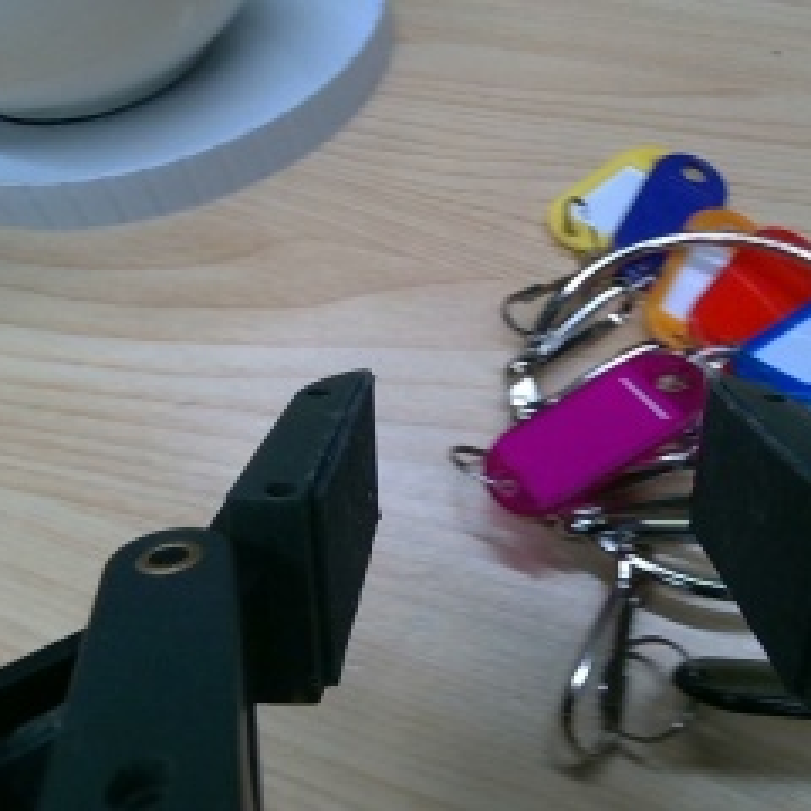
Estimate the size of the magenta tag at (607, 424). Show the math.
True size ≈ 4.8 cm
Edge pixels: (494, 497), (696, 368)
Apparent size = √((696 - 494)² + (497 - 368)²) = 240 px
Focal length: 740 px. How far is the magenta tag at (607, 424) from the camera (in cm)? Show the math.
Distance = focal length × true size / apparent size = 740 × 4.8 / 240 = 14.8 cm
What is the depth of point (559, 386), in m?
0.16
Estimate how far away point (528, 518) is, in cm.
14.8
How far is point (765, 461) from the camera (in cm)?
8.6
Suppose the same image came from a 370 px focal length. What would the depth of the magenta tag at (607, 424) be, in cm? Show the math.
Distance = focal length × true size / apparent size = 370 × 4.8 / 240 = 7.4 cm
